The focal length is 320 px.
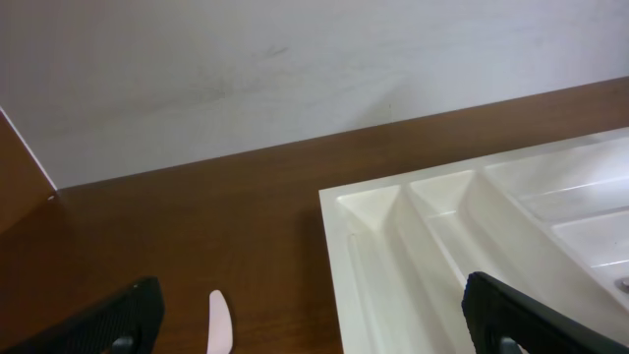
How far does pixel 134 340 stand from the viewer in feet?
0.269

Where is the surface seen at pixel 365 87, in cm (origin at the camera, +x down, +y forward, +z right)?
(-16.4, 57.5, 8.8)

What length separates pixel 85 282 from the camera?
0.383 meters

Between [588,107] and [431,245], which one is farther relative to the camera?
[588,107]

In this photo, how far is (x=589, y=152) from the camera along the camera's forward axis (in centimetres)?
33.9

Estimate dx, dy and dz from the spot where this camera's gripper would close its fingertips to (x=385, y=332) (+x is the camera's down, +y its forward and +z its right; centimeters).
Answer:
(9.1, 16.1, 5.7)

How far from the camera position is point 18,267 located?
441mm

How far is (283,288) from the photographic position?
0.317 metres

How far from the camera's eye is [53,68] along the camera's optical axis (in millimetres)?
542

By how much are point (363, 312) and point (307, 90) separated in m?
0.435

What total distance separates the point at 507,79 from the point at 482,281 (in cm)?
61.1

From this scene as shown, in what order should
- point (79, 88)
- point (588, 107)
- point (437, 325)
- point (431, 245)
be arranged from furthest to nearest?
point (79, 88)
point (588, 107)
point (431, 245)
point (437, 325)

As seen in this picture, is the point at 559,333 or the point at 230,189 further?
the point at 230,189

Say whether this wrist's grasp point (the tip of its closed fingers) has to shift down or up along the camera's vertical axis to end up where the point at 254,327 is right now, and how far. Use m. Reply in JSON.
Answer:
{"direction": "down", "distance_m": 0.101}

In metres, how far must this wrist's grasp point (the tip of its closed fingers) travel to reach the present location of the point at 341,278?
0.161

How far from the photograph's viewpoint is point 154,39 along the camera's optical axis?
0.526 meters

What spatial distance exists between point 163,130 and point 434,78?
1.671 feet

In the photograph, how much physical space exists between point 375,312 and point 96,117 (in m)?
0.596

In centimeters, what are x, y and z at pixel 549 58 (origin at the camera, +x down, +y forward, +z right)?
(-21.2, 56.0, 41.5)

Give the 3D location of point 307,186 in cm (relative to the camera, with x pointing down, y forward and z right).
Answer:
(1.3, 47.4, -1.3)

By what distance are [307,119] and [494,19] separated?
1.178 ft

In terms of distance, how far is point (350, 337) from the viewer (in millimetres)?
207

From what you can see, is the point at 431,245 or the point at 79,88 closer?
the point at 431,245

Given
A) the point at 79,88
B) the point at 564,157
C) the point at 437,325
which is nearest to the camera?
the point at 437,325

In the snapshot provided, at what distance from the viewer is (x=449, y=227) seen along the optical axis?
0.342 m

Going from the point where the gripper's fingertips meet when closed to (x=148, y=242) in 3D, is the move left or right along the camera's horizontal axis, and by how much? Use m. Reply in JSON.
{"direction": "left", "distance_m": 0.225}

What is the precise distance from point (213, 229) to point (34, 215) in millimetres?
402
